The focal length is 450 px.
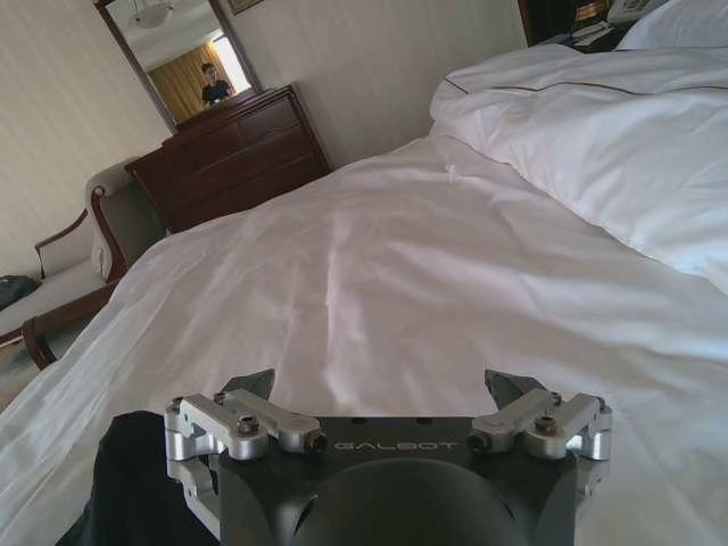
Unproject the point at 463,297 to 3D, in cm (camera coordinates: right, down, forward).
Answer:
(12.5, 2.5, 53.3)

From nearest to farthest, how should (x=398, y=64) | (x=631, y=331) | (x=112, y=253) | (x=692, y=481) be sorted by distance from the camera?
(x=692, y=481) → (x=631, y=331) → (x=112, y=253) → (x=398, y=64)

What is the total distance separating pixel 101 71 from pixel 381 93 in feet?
6.141

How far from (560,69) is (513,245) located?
385 millimetres

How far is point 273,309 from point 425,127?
9.196 feet

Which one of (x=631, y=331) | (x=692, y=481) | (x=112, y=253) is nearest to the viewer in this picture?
(x=692, y=481)

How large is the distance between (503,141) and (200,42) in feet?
9.056

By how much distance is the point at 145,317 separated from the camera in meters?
0.899

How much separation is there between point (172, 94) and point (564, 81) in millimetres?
2921

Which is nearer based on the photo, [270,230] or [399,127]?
[270,230]

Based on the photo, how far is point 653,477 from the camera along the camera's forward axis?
0.287 metres

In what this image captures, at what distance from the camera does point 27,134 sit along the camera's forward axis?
3.066 metres

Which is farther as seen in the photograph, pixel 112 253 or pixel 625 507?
pixel 112 253

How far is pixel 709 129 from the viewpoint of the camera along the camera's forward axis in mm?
400

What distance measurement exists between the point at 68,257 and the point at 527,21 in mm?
3650

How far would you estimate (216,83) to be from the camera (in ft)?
9.787

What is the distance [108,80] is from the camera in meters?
2.949

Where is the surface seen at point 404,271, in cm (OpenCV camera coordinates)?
(6.4, -0.7, 62.9)

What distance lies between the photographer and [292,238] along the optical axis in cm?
96.5

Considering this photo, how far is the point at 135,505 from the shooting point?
42.4 cm

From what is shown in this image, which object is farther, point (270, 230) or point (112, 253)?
point (112, 253)

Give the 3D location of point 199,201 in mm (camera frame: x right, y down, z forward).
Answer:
(-1023, -479, 2854)

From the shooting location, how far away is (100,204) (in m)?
2.584
